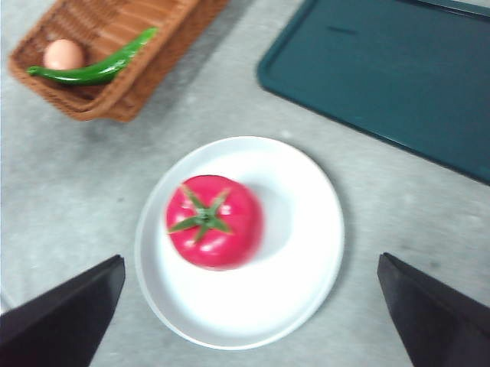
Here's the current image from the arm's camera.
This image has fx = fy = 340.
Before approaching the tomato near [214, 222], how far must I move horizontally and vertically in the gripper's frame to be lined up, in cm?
left: 2.7 centimetres and down: 4.7 centimetres

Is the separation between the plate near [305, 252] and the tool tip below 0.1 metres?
nope

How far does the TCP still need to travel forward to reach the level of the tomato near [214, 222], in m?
0.122 metres

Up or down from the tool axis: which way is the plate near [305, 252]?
down

